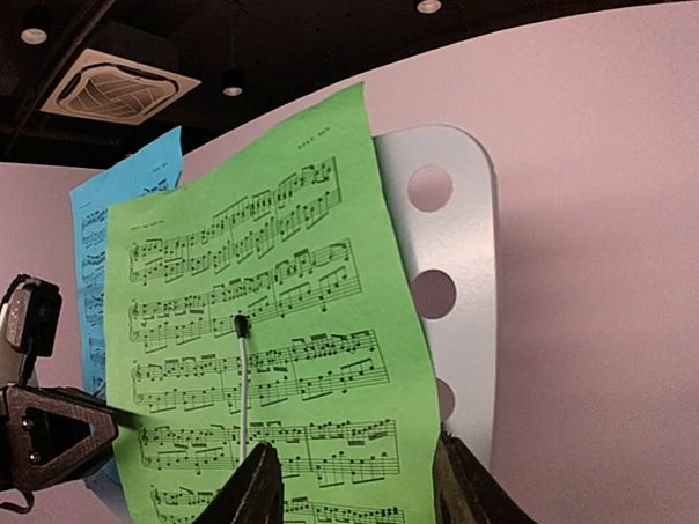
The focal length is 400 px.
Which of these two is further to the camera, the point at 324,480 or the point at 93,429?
the point at 93,429

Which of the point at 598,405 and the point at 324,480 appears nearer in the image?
the point at 324,480

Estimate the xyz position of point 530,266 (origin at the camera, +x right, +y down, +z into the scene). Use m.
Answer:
(0.252, 0.007, 0.510)

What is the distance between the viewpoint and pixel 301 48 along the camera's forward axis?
3.330 meters

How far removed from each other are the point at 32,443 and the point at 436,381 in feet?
0.762

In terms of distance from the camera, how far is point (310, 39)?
320.3cm

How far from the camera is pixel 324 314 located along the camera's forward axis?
0.178 meters

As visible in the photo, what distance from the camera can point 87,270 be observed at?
311 millimetres

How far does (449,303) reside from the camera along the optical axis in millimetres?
158

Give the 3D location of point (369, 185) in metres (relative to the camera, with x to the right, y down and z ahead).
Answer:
(0.009, -0.033, 0.167)

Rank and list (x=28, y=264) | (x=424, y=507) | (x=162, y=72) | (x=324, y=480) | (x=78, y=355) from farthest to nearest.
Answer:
(x=162, y=72)
(x=78, y=355)
(x=28, y=264)
(x=324, y=480)
(x=424, y=507)

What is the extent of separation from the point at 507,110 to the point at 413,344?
1.556 feet

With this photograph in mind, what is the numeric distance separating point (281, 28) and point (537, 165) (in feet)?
10.414

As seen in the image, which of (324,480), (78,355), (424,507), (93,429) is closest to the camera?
(424,507)

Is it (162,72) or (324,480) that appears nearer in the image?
(324,480)

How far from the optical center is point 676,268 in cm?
40.5

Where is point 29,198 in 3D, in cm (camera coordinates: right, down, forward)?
(-67.3, -13.0, 63.3)

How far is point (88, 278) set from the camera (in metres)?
0.310

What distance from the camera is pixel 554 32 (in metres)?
0.453

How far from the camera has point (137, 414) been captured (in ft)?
0.737

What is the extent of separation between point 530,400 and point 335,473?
1.482ft

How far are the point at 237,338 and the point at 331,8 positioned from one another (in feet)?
11.039

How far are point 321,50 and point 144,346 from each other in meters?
3.826
